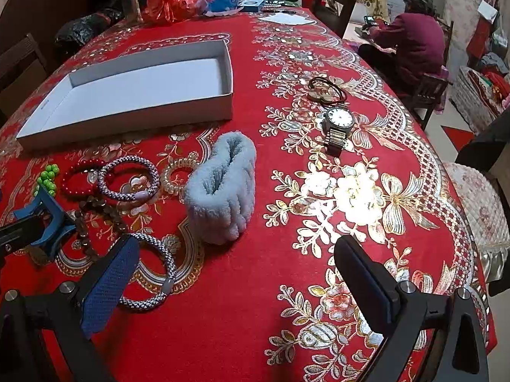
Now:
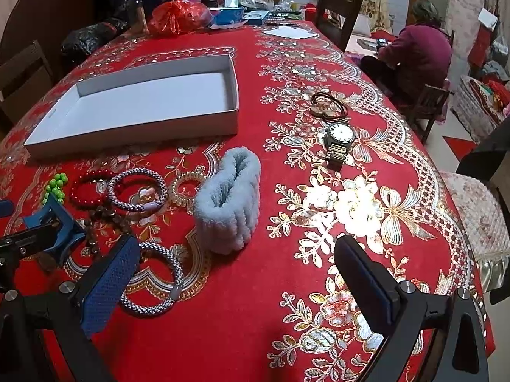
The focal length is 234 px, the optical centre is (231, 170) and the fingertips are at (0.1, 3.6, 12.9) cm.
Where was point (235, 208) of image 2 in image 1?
[229, 195]
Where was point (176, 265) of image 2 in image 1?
[168, 256]
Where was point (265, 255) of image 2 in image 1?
[261, 245]
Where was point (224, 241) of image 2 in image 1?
[218, 230]
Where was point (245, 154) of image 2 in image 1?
[239, 138]
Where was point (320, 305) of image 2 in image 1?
[320, 298]
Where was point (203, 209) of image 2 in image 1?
[195, 197]
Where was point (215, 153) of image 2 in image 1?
[208, 139]
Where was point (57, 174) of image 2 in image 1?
[49, 165]
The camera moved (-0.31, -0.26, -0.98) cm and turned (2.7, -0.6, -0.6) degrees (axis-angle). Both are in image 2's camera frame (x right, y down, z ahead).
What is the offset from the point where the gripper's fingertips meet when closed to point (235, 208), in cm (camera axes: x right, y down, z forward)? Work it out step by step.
Match in image 1: (229, 195)
Lens distortion: small
With the camera's turn undone = (229, 195) rotated by (-2.7, 0.6, 0.6) degrees = (231, 206)
Shift in x = 231 - 235 = -4 px, too small to triangulate
Depth ≈ 15.0 cm
Right of the camera = (x - centre x) * depth / focal length = (235 - 231) * 15.0 / 234 = 0.3 cm
Down from the camera = (y - centre y) * depth / focal length = (208 - 170) * 15.0 / 234 = 2.4 cm
From the fingertips = (right, down, depth) - fingertips = (0.3, 2.4, 15.0) - (0.1, 3.6, 12.9) = (0.2, -1.2, 2.1) cm
Between the fingers? no
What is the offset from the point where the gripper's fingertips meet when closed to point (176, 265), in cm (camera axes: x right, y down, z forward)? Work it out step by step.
Match in image 1: (168, 256)
Lens distortion: small
With the camera's turn undone = (168, 256) rotated by (-2.7, 0.6, 0.6) degrees = (169, 268)
Shift in x = 169 - 176 = -7 px, too small to triangulate
Depth ≈ 16.5 cm
Right of the camera ≈ -4.2 cm
Down from the camera ≈ 7.2 cm
From the fingertips = (right, down, depth) - fingertips = (-4.2, 7.2, 16.5) - (0.1, 3.6, 12.9) = (-4.3, 3.6, 3.6) cm
Between the fingers? no
